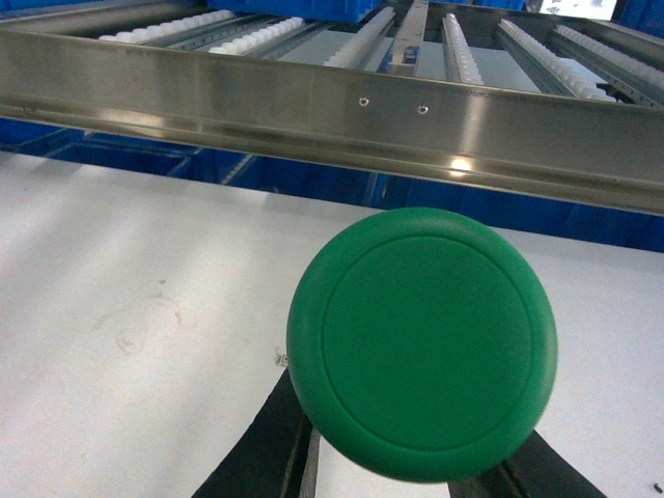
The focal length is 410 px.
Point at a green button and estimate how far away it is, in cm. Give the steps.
Pixel: (422, 343)
Edges: (286, 345), (557, 345)
Size in the image = 557 - 286 = 271 px
Real size ≈ 4.2 cm
Depth = focal length × real size / size in the image = 410 × 4.2 / 271 = 6.4 cm
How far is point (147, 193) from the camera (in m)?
0.525
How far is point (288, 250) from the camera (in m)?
0.461
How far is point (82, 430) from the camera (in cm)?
31.3
